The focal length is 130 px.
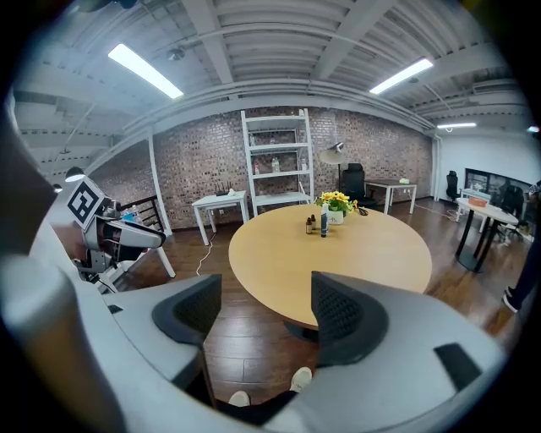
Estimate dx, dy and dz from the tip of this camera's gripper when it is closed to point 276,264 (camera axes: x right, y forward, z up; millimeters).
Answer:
(38, 332, -139)

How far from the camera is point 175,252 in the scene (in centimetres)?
191.1

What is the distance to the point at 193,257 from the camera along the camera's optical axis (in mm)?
1775

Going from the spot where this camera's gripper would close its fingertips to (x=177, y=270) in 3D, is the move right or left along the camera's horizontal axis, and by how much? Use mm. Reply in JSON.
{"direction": "left", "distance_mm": 1278}

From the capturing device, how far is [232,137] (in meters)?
2.275

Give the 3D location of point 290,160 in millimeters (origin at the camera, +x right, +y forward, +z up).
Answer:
(449, 2455, 1031)

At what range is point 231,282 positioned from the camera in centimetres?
128.3

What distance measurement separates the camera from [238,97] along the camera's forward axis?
6.604 ft

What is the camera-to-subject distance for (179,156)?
228.8 cm

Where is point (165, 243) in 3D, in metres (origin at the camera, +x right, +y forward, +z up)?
(-2.173, 2.216, -0.695)

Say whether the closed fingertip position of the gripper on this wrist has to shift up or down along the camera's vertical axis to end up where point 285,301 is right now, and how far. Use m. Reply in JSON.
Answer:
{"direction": "down", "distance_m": 0.182}

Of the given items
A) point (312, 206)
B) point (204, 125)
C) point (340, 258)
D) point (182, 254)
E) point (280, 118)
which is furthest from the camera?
point (204, 125)

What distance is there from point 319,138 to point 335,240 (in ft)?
8.491

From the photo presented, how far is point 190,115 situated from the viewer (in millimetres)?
2029

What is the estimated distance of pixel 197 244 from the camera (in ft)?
7.029

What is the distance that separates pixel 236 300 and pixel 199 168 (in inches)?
97.56

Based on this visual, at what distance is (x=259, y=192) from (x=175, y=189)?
190.5cm

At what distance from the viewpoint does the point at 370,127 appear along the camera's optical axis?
2.255 meters

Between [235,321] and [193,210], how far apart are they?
96.81 inches

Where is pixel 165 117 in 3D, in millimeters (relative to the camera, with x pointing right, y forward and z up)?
(-2252, 1932, 2060)

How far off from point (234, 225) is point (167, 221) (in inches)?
64.20

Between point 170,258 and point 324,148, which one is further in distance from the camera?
point 324,148

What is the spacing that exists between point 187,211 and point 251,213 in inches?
58.82

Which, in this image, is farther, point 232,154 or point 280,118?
point 232,154

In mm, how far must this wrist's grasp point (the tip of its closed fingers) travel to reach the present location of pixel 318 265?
367

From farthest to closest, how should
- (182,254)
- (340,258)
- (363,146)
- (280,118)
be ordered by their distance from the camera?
1. (363,146)
2. (182,254)
3. (280,118)
4. (340,258)

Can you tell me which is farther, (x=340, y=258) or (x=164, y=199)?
(x=164, y=199)
